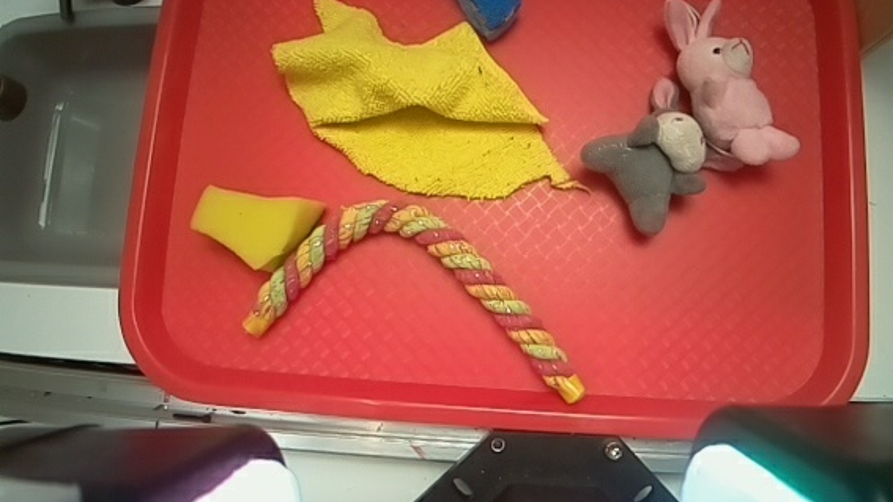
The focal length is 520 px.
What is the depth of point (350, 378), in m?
0.282
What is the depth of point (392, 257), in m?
0.288
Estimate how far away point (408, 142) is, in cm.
29.0
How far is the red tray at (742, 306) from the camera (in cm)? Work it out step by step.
Real size ≈ 40.8 cm
Edges: (141, 143), (864, 186)
Size in pixels = sqrt((864 - 141)^2 + (186 - 143)^2) = 724 px
Depth = focal length * real size / size in pixels = 520 * 40.8 / 724 = 29.3 cm
